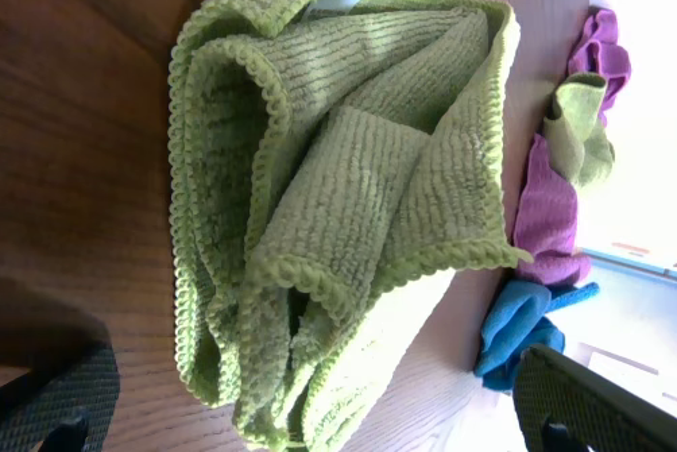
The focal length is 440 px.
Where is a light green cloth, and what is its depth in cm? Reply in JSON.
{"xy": [581, 149], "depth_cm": 47.2}
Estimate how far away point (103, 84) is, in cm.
8.3
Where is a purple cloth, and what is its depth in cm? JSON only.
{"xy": [545, 227], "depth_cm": 48.5}
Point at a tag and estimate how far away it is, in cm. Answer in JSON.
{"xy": [332, 6], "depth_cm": 10.6}
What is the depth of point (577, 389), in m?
0.073
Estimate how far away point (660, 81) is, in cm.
65.6
